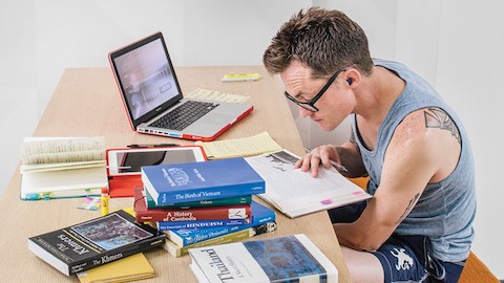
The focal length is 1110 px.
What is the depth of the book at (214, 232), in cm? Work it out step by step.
Opposite edges: (168, 238), (271, 209)
Actual size ≈ 20.9 cm
Size in the image = √((271 - 168)² + (238 - 209)²) = 107 px
Depth = focal length × actual size / size in the image = 1110 × 20.9 / 107 = 216.8 cm
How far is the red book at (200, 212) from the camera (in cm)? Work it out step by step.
Opposite edges: (134, 196), (251, 217)
Actual size ≈ 23.2 cm
Size in the image = √((251 - 134)² + (217 - 196)²) = 119 px
Depth = focal length × actual size / size in the image = 1110 × 23.2 / 119 = 216.4 cm
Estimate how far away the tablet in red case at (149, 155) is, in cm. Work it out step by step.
Opposite edges: (107, 176), (206, 156)
Actual size ≈ 23.5 cm
Size in the image = √((206 - 107)² + (176 - 156)²) = 101 px
Depth = focal length × actual size / size in the image = 1110 × 23.5 / 101 = 258.3 cm
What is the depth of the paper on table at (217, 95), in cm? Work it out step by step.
Opposite edges: (189, 92), (249, 99)
Actual size ≈ 17.3 cm
Size in the image = √((249 - 189)² + (99 - 92)²) = 60 px
Depth = focal length × actual size / size in the image = 1110 × 17.3 / 60 = 320.1 cm
